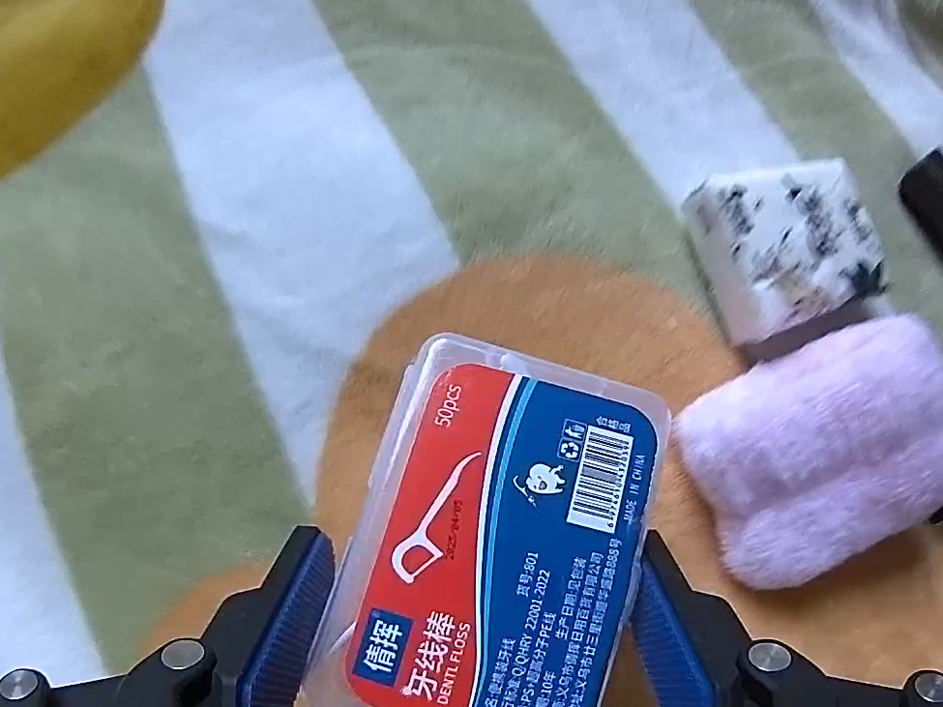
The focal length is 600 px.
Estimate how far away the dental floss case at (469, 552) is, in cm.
10.6
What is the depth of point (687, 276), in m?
0.17
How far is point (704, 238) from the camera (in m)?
0.16
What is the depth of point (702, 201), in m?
0.16
